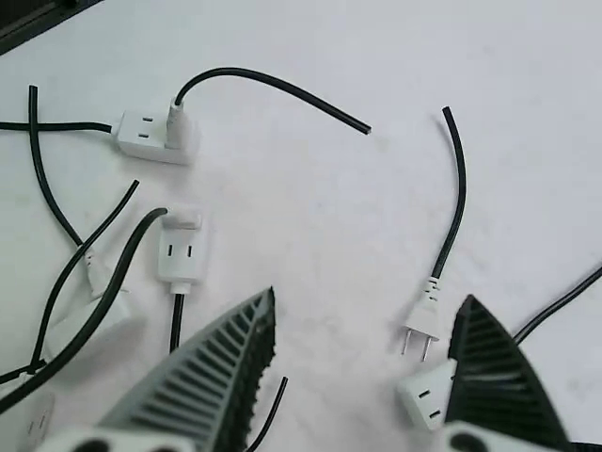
depth reading for the short black lead at column 461, row 187 ... 295 millimeters
the short black lead at column 461, row 187–the outlet socket at column 426, row 396 distance ... 139 millimeters
the outlet socket at column 426, row 396 distance to camera ... 253 millimeters
the white two-prong plug at column 422, row 324 depth ... 272 millimeters
depth at the surface at column 151, row 413 ... 83 millimeters
the surface at column 21, row 264 camera depth ... 293 millimeters
